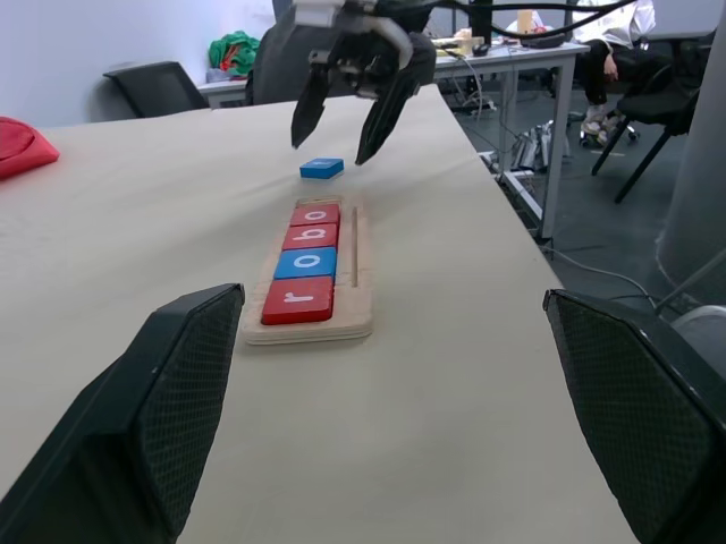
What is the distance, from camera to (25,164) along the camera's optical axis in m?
0.516

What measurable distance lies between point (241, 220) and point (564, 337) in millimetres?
268

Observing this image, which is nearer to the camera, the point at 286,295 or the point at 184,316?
the point at 184,316

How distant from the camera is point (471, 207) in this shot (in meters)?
0.301

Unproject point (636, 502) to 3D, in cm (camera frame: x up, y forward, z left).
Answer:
(-3.6, 6.9, -4.3)

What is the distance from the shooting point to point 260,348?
0.196m

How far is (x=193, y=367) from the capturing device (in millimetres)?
72

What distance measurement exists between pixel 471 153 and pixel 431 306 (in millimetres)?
234

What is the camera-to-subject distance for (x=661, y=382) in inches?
2.50

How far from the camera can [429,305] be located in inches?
8.28

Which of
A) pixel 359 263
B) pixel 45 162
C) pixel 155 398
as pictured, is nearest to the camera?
pixel 155 398

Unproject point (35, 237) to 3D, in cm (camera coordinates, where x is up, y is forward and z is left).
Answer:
(2.8, 34.4, 25.5)

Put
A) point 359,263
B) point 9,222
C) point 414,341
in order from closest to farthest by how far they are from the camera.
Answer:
point 414,341 → point 359,263 → point 9,222

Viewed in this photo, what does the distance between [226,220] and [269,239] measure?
56 mm

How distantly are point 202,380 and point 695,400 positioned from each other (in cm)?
7.4

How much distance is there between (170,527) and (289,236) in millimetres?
211

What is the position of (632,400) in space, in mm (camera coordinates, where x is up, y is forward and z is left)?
(-20, 70, -43)

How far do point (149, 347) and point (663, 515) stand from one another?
0.261 feet

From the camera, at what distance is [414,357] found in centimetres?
18.0

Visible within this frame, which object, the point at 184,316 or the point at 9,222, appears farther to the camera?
the point at 9,222

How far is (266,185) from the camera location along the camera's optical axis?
382mm

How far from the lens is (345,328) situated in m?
0.191
